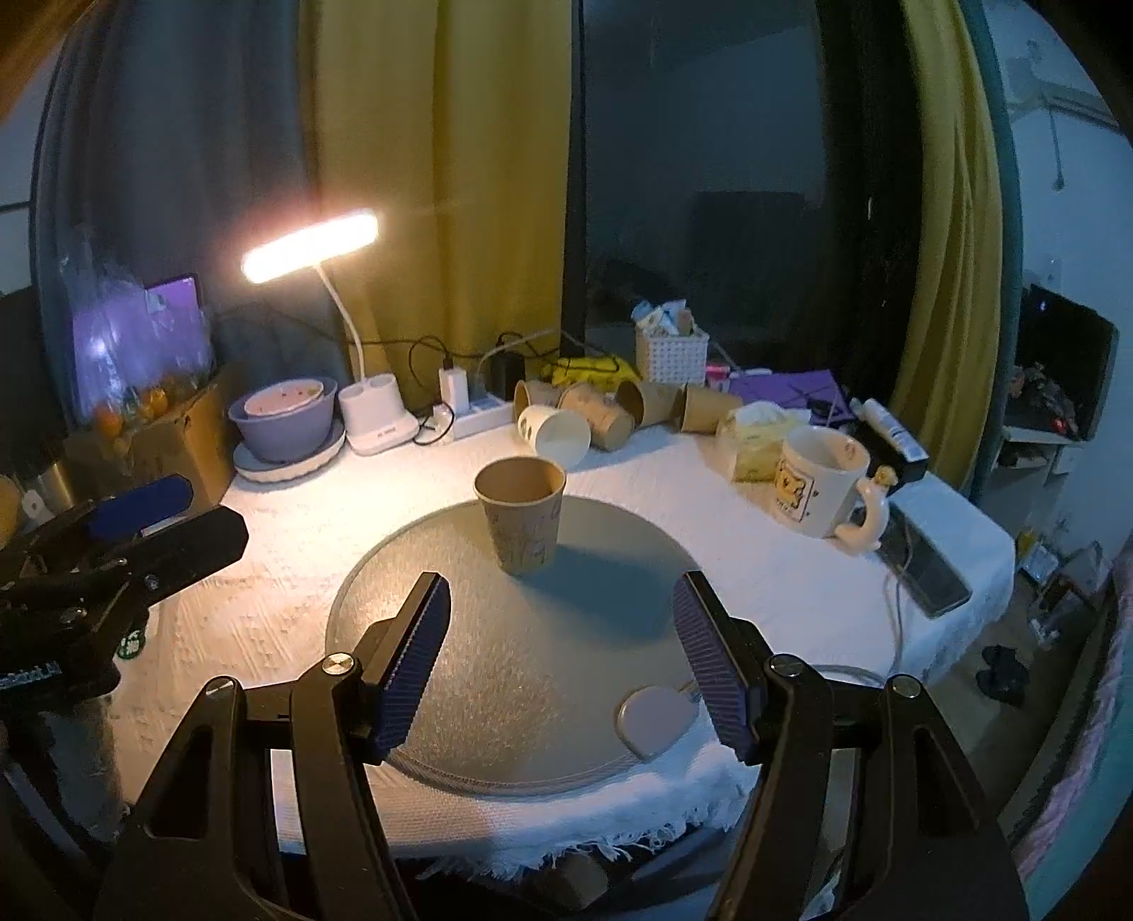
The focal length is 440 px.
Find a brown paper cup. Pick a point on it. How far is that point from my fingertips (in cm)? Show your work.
Where the fingertips would meet: pixel (563, 584), depth ~ 12.9 cm
Brown paper cup: pixel (517, 490), depth ~ 37.4 cm
Forward = object depth - fingertip depth = 37.4 - 12.9 = 24.5 cm
Right of the fingertips ~ -3.8 cm
Down from the fingertips ~ -1.4 cm
Straight-line distance = sqrt(forward**2 + right**2 + down**2) = sqrt(24.5**2 + (-3.8)**2 + (-1.4)**2) = 24.8 cm
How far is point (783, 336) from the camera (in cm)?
102.6
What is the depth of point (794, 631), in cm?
29.6
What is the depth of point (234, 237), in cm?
44.8
